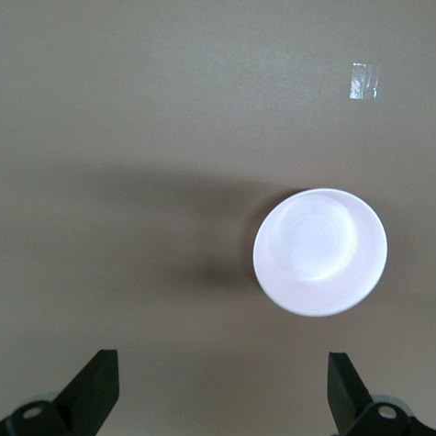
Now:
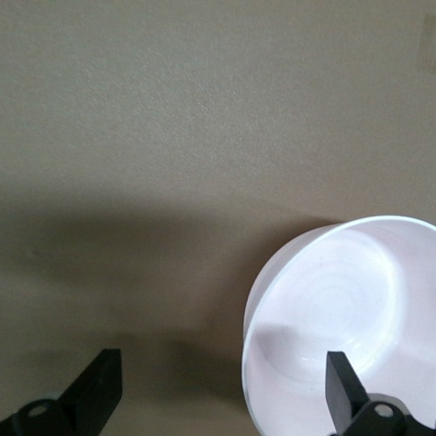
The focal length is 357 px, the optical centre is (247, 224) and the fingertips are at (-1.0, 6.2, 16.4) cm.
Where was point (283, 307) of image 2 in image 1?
[283, 236]
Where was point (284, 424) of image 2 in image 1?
[280, 290]
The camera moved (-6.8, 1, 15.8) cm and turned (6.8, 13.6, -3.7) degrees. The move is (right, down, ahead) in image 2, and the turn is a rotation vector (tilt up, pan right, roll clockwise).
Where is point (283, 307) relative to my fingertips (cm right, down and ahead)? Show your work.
In image 1: (283, 236)
Lens distortion: small
Without the rotation = (283, 236) rotated by (-6.8, -13.6, 3.7) degrees = (195, 279)
Disparity in x = 195 - 283 = -88 px
Pixels from centre = 195 - 247 = -52 px
Depth = (focal length * move right - pixels from centre * move ahead) / disparity = (357 * (-6.8) - (-52) * 15.8) / (-88) = (-2427.6 - (-821.6)) / (-88) = -1606 / (-88) = 18.2 cm
Right of the camera = (x - centre x) * depth / focal length = (283 - 247) * 18.2 / 357 = 1.8 cm
Down from the camera = (y - centre y) * depth / focal length = (307 - 224) * 18.2 / 357 = 4.2 cm
From the fingertips = (right, down, depth) - fingertips = (1.8, 4.2, 18.2) - (-1.0, 6.2, 16.4) = (2.8, -2.0, 1.8) cm
If I closed now, would that point be between the fingertips? no
